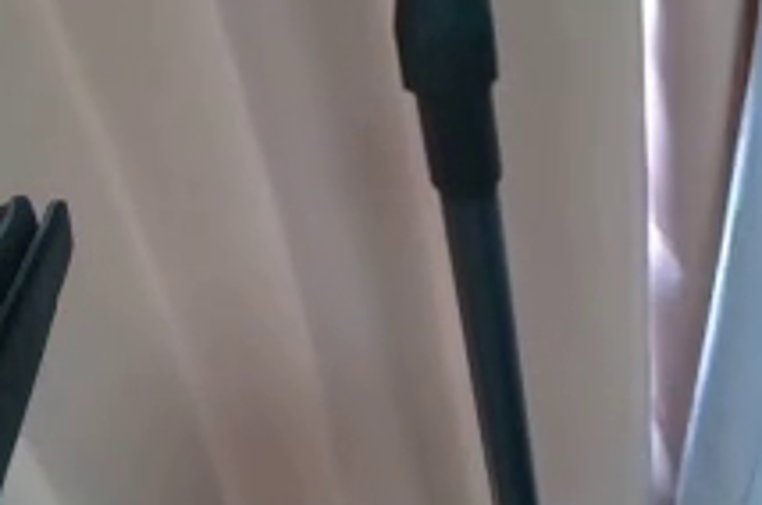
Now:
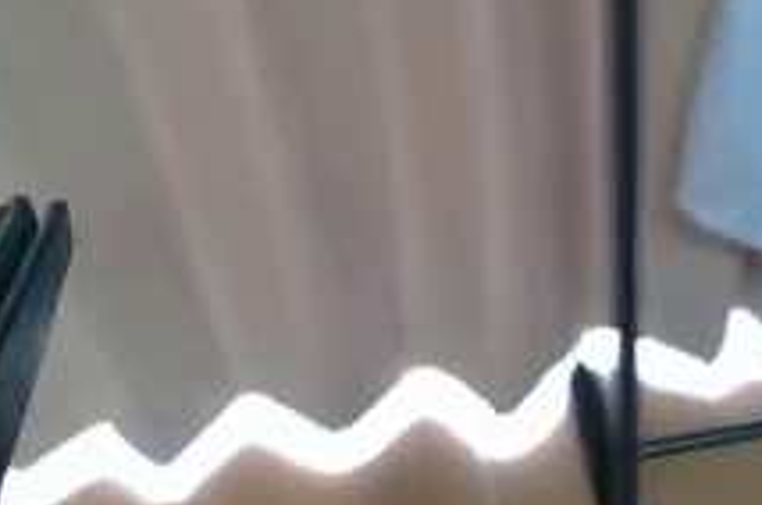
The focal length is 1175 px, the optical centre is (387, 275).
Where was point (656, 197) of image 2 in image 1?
out of view
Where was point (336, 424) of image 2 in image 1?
out of view
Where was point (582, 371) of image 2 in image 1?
out of view
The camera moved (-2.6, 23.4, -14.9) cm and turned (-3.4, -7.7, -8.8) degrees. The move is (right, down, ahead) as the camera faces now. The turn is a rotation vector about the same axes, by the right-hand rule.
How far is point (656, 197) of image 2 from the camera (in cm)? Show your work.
Same point in image 1: out of view, so can't triangulate
Depth by eye ≈ 105.2 cm
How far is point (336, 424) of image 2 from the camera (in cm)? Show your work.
Same point in image 1: out of view, so can't triangulate
Depth by eye ≈ 120.8 cm
